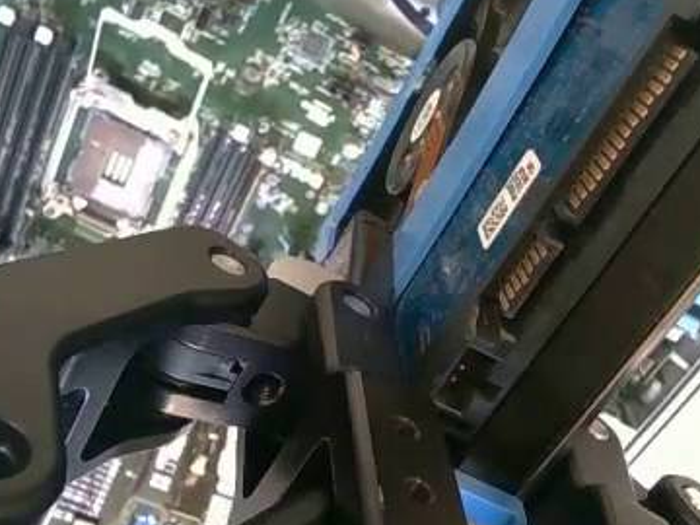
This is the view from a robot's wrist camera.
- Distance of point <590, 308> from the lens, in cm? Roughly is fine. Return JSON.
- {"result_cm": 10}
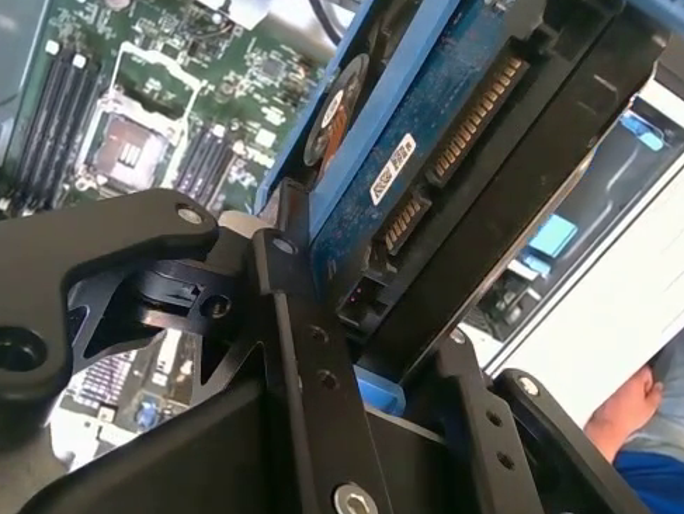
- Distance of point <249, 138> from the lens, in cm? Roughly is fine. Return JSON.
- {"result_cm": 49}
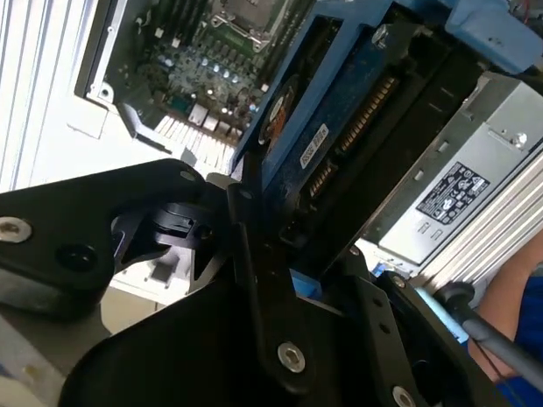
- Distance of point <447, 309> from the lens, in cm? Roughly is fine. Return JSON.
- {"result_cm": 66}
